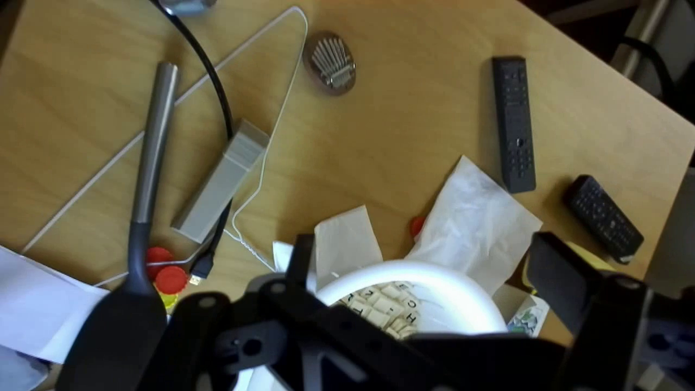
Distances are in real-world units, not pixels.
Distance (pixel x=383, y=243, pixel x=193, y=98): 27.5 cm
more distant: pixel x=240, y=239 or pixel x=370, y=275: pixel x=240, y=239
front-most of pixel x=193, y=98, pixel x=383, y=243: pixel x=193, y=98
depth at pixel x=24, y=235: 38.7 cm
